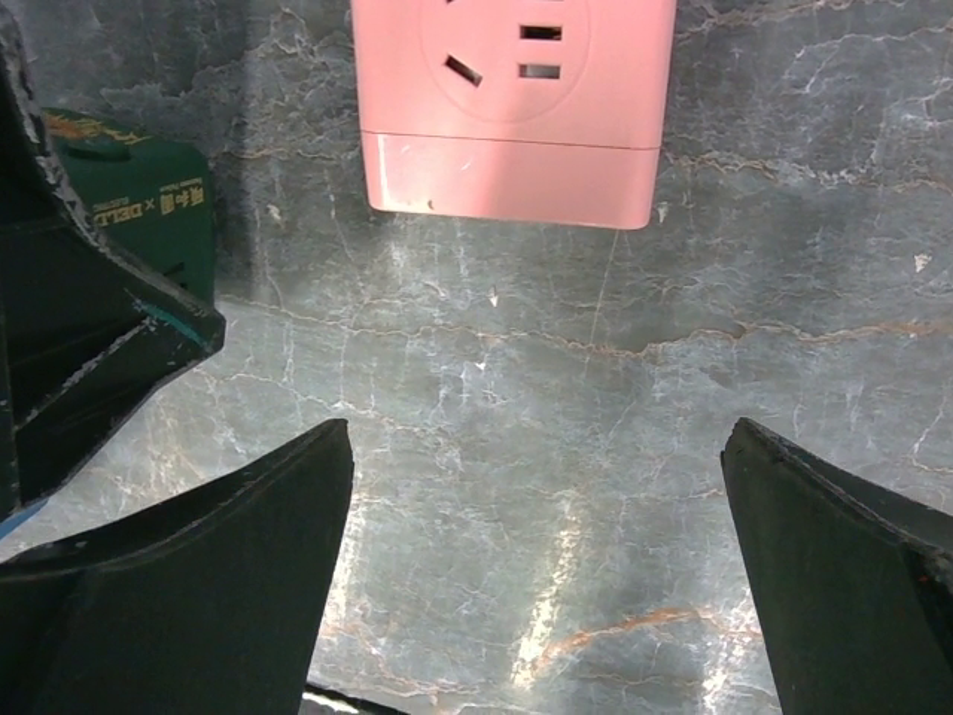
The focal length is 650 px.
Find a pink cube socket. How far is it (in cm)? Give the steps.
Location: (510, 85)
Edge pixels: (359, 114), (663, 114)
Span in pixels = 663 - 359 = 304 px
Actual span ≈ 5.8 cm
Distance from the camera = focal length * actual span / span in pixels = 650 * 5.8 / 304 = 12.4 cm
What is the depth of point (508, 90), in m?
0.118
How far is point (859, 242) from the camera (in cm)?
17.8
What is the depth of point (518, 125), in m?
0.121
